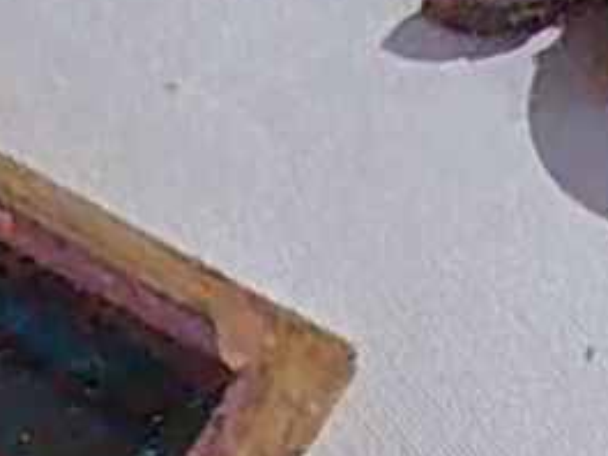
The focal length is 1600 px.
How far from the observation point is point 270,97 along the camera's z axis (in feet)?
2.106

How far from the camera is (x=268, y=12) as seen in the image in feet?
2.137

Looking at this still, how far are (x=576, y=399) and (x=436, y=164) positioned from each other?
10.8 centimetres

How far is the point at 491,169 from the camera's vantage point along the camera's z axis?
627 mm

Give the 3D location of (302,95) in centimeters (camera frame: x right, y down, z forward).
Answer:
(0.0, -5.3, 64.0)

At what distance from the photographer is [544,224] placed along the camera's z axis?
2.032ft

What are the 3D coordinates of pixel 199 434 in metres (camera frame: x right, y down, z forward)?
(-0.036, 0.071, 0.552)

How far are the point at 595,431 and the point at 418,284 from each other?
0.287ft

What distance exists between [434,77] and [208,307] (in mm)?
143

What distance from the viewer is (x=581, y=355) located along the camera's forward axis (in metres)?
0.600

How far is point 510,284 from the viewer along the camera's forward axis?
2.010 feet

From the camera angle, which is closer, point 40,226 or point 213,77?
point 40,226

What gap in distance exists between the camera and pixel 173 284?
56.8 centimetres

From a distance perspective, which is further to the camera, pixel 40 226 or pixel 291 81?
pixel 291 81

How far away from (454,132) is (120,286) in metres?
0.152

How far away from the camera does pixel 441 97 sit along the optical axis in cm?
63.6

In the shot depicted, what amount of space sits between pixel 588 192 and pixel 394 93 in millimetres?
86

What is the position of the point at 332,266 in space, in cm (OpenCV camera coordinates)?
(1.1, 1.5, 61.7)

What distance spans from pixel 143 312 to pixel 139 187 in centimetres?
8.1

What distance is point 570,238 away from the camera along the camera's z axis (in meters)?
0.617
